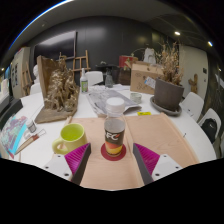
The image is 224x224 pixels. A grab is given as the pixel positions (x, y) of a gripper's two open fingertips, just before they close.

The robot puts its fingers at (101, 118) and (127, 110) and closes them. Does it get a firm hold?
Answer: Yes

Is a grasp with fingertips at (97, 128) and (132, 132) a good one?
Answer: No

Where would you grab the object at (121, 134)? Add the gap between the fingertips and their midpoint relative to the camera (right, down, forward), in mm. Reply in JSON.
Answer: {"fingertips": [[101, 113], [129, 115]], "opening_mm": 61, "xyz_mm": [6, 7, 189]}

